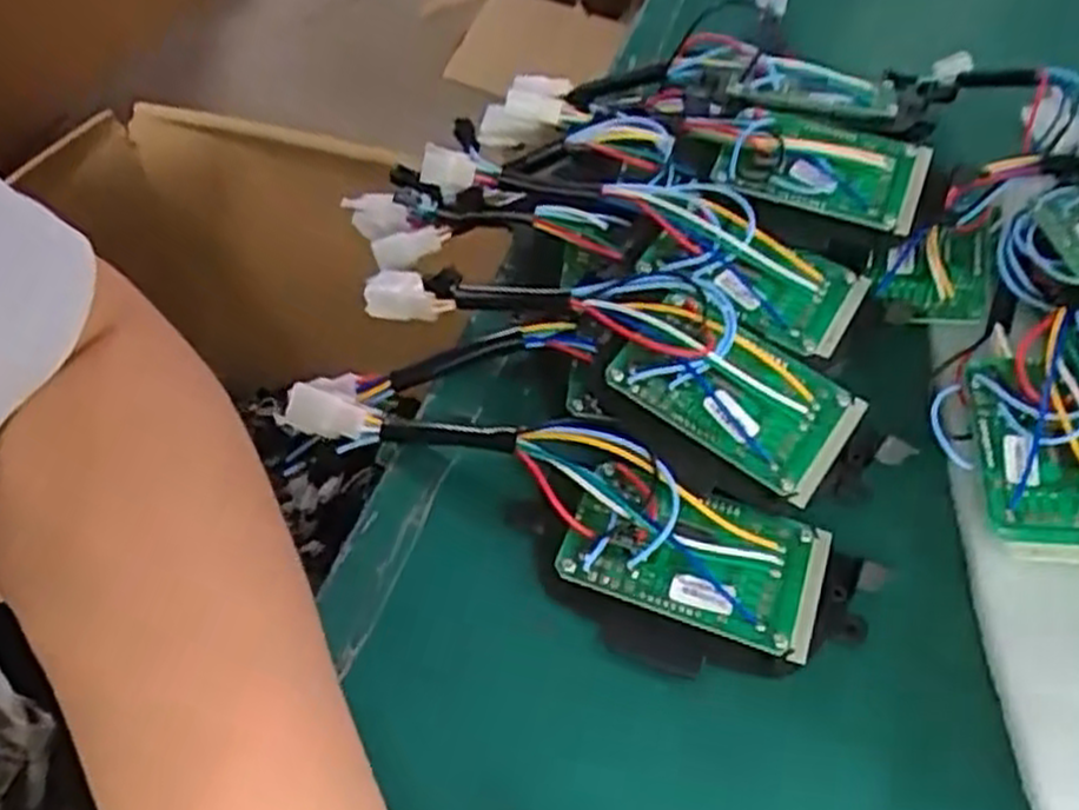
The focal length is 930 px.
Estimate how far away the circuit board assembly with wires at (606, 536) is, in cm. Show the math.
Endpoints: (306, 384), (839, 635)
Actual span: about 19.4 cm
Span in the image = sqrt((839 - 306)^2 + (635 - 384)^2) = 589 px
Depth = focal length * actual span / span in the image = 930 * 19.4 / 589 = 30.6 cm
